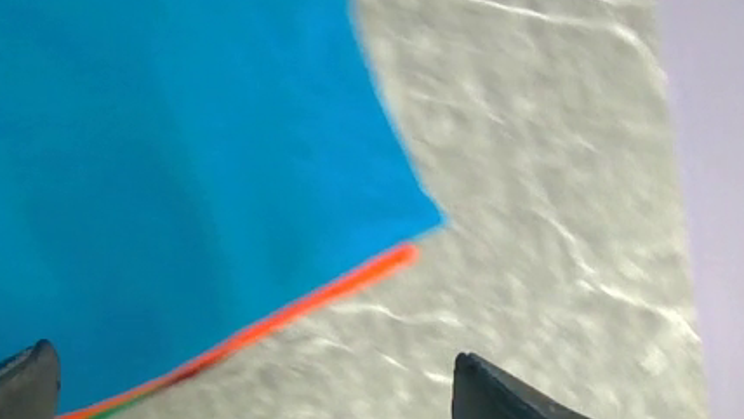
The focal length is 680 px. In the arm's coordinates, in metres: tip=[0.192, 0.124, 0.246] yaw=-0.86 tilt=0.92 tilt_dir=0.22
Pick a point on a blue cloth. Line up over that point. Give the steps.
Blue cloth: pixel (84, 72)
Going straight down, the gripper lands at: (82, 296)
Offset right in the picture ~ 0.005 m
Offset up in the picture ~ 0.088 m
Picture right, in the arm's axes = (cos(yaw), sin(yaw)) = (cos(-0.86), sin(-0.86)) = (0.652, -0.758)
Picture up, in the arm's axes = (-sin(yaw), cos(yaw)) = (0.758, 0.652)
Move = offset right * picture right + offset up * picture up = 0.005 * (0.652, -0.758) + 0.088 * (0.758, 0.652) = (0.070, 0.054) m
New position = tip + move = (0.192, 0.124) + (0.070, 0.054) = (0.262, 0.178) m
Length of the move = sqrt(0.070**2 + 0.054**2) = 0.088 m
Lined up already (within 0.02 m)? 0.088 >= 0.02, so no
